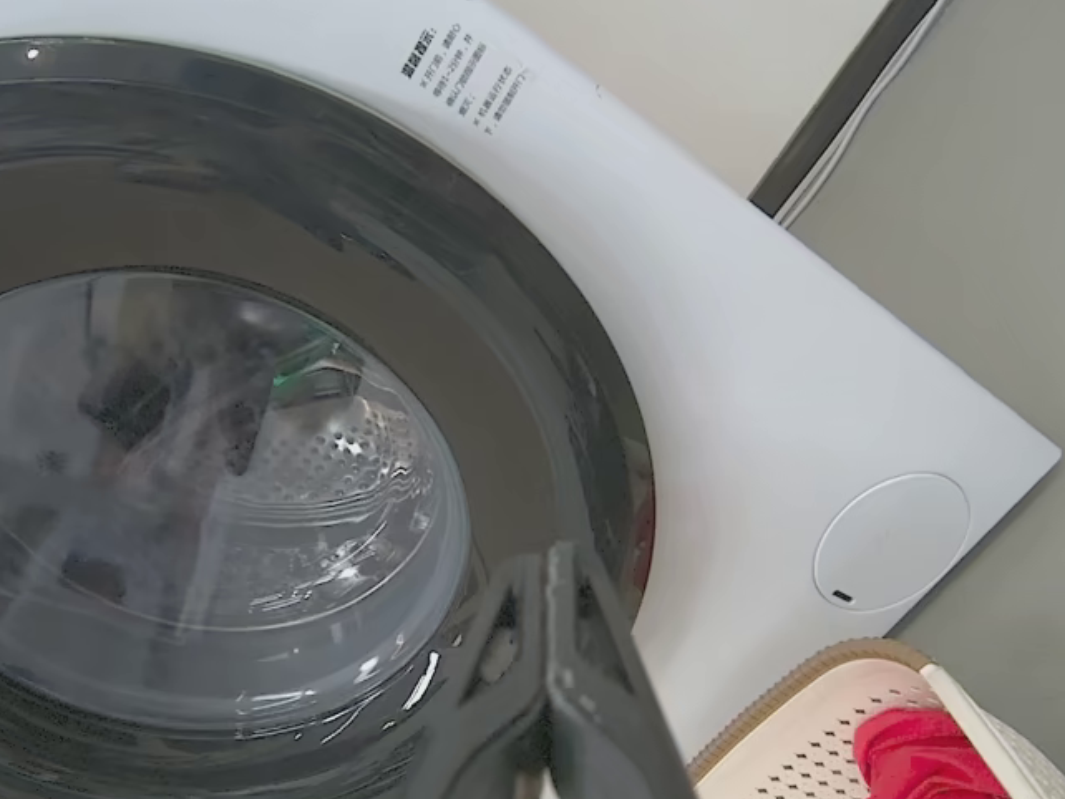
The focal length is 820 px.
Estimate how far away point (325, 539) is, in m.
0.53
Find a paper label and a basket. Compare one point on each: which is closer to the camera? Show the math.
Paper label: pixel (461, 68), depth ≈ 37.7 cm
Basket: pixel (778, 781), depth ≈ 55.0 cm
Compare the depths: 37.7 < 55.0
Answer: paper label
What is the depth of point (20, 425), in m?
0.44
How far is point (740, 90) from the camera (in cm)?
96.1
